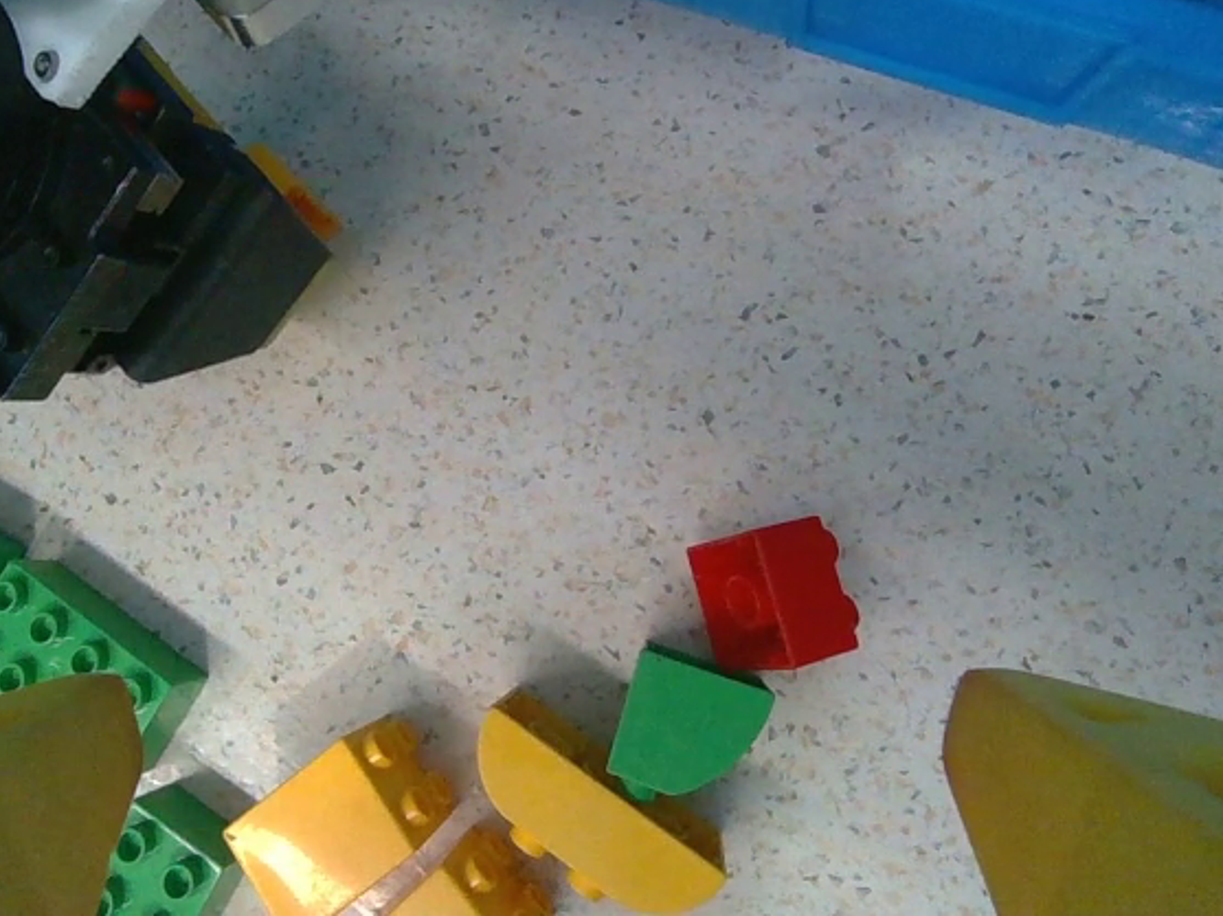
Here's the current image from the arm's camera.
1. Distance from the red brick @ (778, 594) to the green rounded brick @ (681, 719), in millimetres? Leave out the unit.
36
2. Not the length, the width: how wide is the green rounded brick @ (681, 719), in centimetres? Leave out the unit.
2.8
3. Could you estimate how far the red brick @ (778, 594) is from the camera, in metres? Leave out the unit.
0.191
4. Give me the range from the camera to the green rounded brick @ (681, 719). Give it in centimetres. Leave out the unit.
19.4
